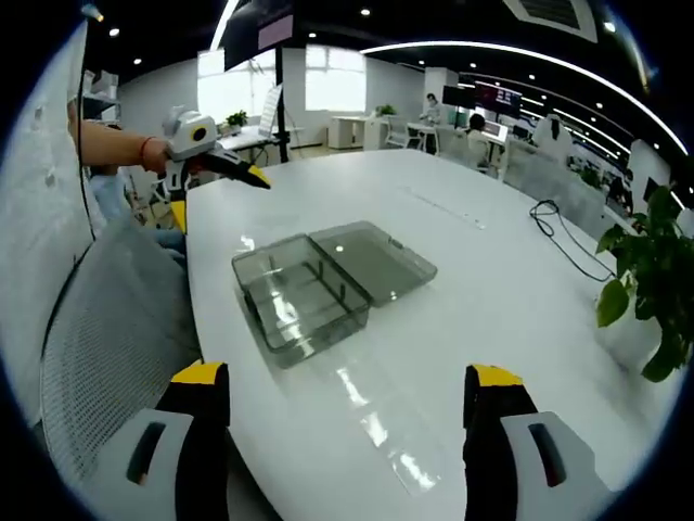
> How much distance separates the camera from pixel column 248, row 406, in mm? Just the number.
177
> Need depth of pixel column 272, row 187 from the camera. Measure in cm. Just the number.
62.0
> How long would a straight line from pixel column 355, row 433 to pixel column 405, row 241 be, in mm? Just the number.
323
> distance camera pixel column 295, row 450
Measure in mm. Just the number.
148
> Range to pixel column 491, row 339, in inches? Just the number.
9.4
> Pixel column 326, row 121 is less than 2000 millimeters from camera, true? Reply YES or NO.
NO
